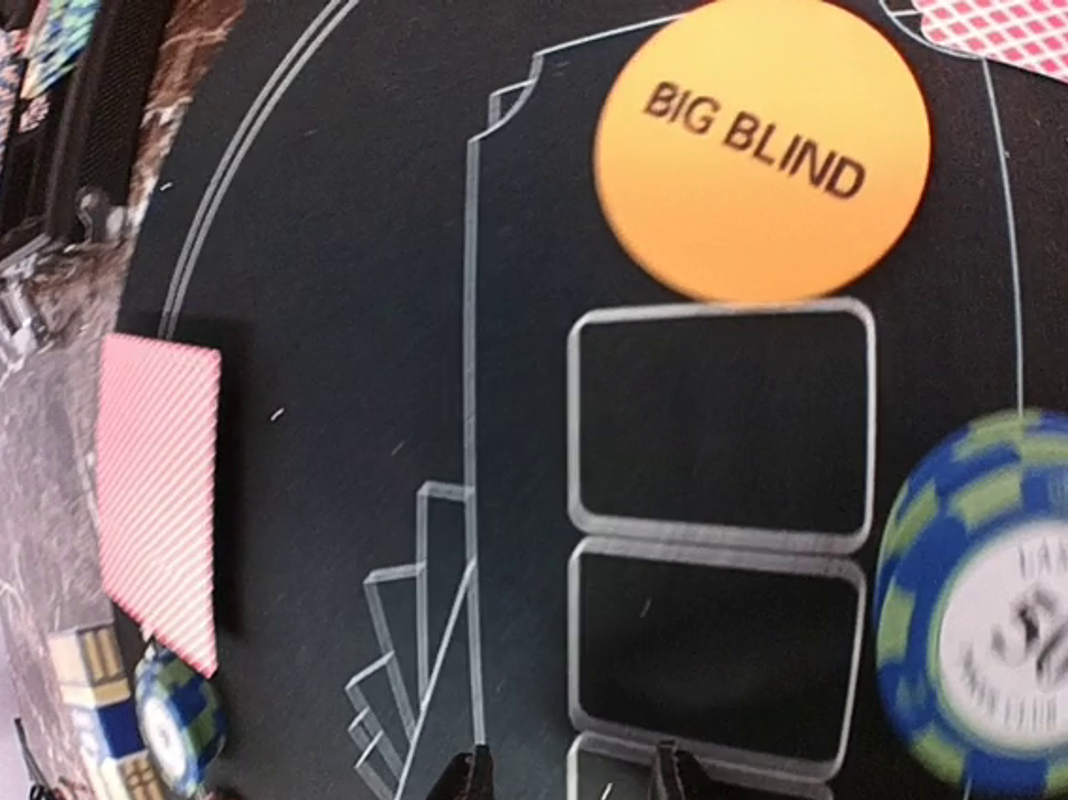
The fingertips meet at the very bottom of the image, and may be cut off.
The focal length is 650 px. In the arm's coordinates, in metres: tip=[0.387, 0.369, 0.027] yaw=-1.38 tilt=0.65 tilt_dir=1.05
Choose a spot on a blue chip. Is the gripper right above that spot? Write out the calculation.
Blue chip: at (1036, 631)
Going straight down, the gripper lands at: (601, 754)
Gap right in the image ≈ 0.062 m
Gap up in the image ≈ 0.033 m
Image right, in the arm's axes = (cos(yaw), sin(yaw)) = (cos(-1.38), sin(-1.38)) = (0.190, -0.982)
Image up, in the arm's axes = (-sin(yaw), cos(yaw)) = (0.982, 0.190)
Move = gap right × image right + gap up × image up = 0.062 × (0.190, -0.982) + 0.033 × (0.982, 0.190) = (0.044, -0.055) m
New position = tip + move = (0.387, 0.369) + (0.044, -0.055) = (0.431, 0.314) m
Distance to move = √(0.044² + (-0.055)²) = 0.070 m
Lined up (within 0.02 m)? 0.070 ≥ 0.02, so no
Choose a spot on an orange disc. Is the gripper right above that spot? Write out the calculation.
Orange disc: at (761, 151)
Going straight down, the gripper lands at: (601, 754)
Gap right in the image ≈ 0.029 m
Gap up in the image ≈ 0.093 m
Image right, in the arm's axes = (cos(yaw), sin(yaw)) = (cos(-1.38), sin(-1.38)) = (0.190, -0.982)
Image up, in the arm's axes = (-sin(yaw), cos(yaw)) = (0.982, 0.190)
Move = gap right × image right + gap up × image up = 0.029 × (0.190, -0.982) + 0.093 × (0.982, 0.190) = (0.097, -0.011) m
New position = tip + move = (0.387, 0.369) + (0.097, -0.011) = (0.484, 0.358) m
Distance to move = √(0.097² + (-0.011)²) = 0.098 m
Lined up (within 0.02 m)? 0.098 ≥ 0.02, so no
